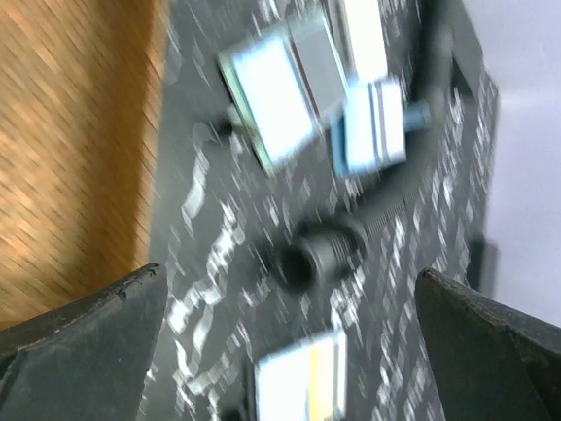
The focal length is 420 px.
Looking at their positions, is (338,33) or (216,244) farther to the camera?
(338,33)

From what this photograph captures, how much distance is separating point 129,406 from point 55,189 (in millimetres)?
185

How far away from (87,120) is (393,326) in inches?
19.11

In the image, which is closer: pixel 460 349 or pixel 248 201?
pixel 460 349

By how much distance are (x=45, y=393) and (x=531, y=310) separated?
0.959m

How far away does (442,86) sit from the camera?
593 millimetres

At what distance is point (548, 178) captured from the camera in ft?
2.848

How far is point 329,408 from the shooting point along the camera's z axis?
462 mm

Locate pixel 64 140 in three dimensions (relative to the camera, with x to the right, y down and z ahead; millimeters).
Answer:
(-132, -43, 263)

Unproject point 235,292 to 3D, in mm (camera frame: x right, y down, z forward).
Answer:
(-39, 72, 372)

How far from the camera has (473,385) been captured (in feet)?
0.319

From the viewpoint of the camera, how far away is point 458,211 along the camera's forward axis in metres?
0.764

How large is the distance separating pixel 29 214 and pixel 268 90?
21.8cm

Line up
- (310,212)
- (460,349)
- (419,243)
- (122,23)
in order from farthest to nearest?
(419,243) > (310,212) > (122,23) > (460,349)

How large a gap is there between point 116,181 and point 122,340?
0.560 ft

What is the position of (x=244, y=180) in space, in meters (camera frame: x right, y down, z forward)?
(-0.031, -0.026, 0.375)

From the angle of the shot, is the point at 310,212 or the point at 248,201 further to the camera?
the point at 310,212

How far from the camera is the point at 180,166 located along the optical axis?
1.069 feet

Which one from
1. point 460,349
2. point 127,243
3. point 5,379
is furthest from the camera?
point 127,243

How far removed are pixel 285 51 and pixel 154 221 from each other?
0.658 ft

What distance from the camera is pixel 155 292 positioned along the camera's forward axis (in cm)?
13.8

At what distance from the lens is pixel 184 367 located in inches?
13.20

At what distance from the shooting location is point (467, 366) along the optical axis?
4.00 inches
